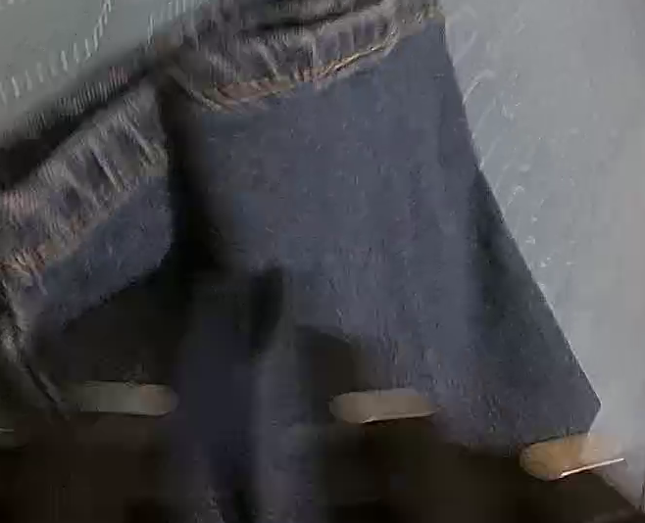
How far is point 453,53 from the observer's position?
0.238 m

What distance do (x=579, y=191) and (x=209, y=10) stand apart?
1.161 feet

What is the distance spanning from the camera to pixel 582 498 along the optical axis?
0.224 ft

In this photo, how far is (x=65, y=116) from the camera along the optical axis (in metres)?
0.111

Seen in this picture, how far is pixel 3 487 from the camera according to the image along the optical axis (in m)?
0.067

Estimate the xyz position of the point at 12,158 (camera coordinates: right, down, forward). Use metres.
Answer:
(-0.059, -0.018, 0.103)

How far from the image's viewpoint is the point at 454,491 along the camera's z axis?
0.231 feet

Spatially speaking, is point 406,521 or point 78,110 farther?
point 78,110

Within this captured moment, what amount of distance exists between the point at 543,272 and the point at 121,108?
29.0cm

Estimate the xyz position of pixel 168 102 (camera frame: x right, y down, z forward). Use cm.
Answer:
(-3.3, -3.4, 12.3)

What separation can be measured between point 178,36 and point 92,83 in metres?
0.026

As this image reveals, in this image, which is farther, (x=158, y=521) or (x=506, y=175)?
(x=506, y=175)

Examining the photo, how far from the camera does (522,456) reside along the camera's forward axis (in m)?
0.077

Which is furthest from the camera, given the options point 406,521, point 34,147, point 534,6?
point 534,6

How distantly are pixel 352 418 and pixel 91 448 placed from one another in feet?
0.118

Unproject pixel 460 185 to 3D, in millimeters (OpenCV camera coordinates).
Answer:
(53, -28, 229)

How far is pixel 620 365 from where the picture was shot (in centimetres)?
61.8

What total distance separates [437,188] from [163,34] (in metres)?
0.120

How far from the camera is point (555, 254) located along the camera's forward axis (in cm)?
36.4

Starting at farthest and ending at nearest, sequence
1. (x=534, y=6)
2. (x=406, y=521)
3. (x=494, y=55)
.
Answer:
(x=534, y=6)
(x=494, y=55)
(x=406, y=521)

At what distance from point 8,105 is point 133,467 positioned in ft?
0.235

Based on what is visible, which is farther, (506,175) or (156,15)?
(506,175)

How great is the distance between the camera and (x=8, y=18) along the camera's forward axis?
97mm
